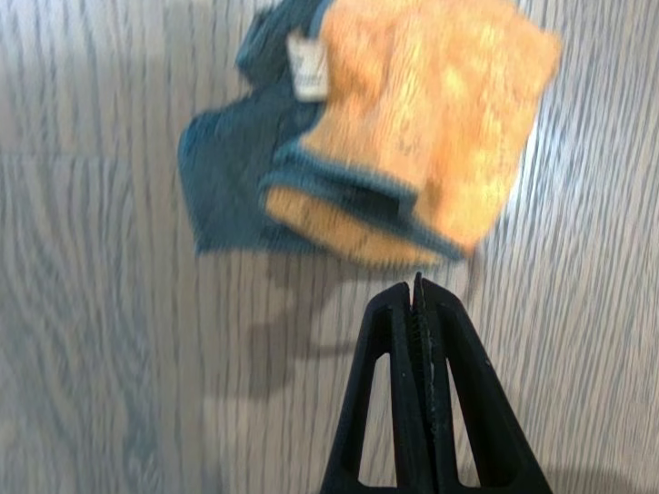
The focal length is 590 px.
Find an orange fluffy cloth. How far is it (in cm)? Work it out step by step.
Position in the image: (389, 181)
Endpoints: (327, 96), (519, 157)
Size in the image = √((519 − 327)² + (157 − 96)²) = 201 px
Physical size ≈ 8.0 cm
Distance = focal length × physical size / size in the image = 590 × 8.0 / 201 = 23.5 cm
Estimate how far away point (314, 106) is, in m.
0.238
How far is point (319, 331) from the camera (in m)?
0.304
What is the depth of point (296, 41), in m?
0.227
